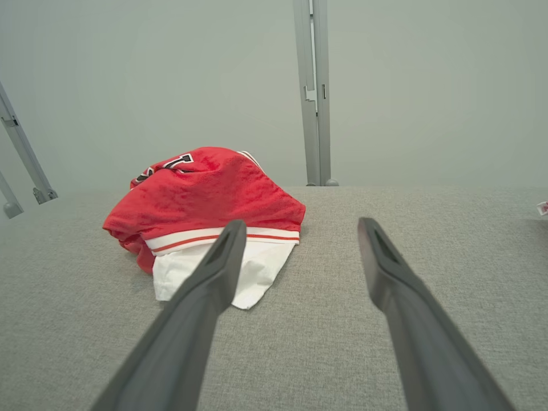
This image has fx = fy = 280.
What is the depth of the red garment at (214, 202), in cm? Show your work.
Actual size: about 18.2 cm
Endpoints: (103, 225), (281, 189)
Apparent size = sqrt((281 - 103)^2 + (225 - 189)^2) = 182 px
Depth = focal length * actual size / apparent size = 280 * 18.2 / 182 = 28.0 cm
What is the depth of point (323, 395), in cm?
19.2
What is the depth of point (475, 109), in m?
0.666
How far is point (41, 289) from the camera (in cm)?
31.2
